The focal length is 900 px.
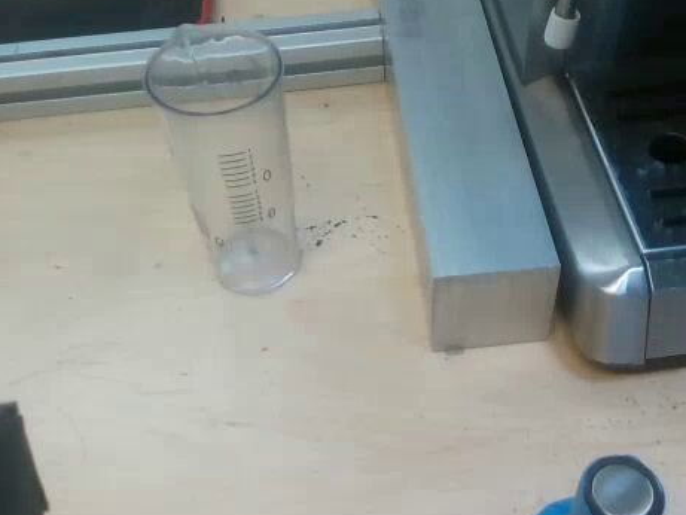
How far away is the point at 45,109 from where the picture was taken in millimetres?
513

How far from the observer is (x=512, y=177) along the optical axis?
38.6 cm

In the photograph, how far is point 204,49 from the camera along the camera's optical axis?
37.0 centimetres

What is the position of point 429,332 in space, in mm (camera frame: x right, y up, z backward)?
(38, -33, -397)

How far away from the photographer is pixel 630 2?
0.394m

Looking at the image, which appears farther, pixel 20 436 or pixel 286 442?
pixel 286 442

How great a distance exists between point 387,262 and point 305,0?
22.8 centimetres

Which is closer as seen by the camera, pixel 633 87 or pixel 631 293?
pixel 631 293

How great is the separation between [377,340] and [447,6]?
0.631 feet

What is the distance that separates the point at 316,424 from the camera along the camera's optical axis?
1.220ft

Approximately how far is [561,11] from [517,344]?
14.6 centimetres

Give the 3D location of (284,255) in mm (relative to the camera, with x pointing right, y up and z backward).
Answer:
(-27, 1, -413)

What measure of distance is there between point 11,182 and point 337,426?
0.232 m

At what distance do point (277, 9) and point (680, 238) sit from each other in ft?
1.047

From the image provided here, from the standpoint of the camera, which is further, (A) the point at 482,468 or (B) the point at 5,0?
(B) the point at 5,0

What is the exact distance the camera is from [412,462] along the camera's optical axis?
358mm

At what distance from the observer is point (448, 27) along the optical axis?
18.31 inches

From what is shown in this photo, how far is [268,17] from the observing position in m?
0.569

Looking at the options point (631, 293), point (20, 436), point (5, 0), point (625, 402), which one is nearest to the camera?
point (20, 436)

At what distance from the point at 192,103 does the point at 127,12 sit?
0.714ft

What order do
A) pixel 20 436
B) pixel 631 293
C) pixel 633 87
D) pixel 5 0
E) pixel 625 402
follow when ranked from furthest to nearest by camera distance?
pixel 5 0 > pixel 633 87 > pixel 625 402 > pixel 631 293 > pixel 20 436

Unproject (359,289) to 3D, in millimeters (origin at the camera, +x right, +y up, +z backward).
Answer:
(8, -15, -417)

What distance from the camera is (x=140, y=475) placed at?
36.3cm
